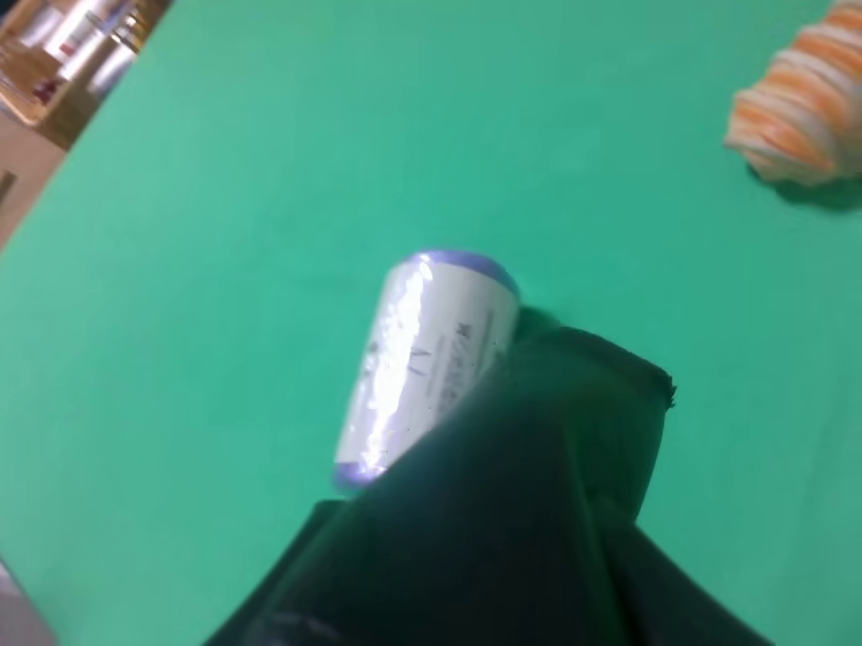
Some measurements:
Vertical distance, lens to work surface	32 centimetres
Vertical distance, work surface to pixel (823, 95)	4 centimetres
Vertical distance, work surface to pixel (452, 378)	5 centimetres
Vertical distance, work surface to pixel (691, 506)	0 centimetres
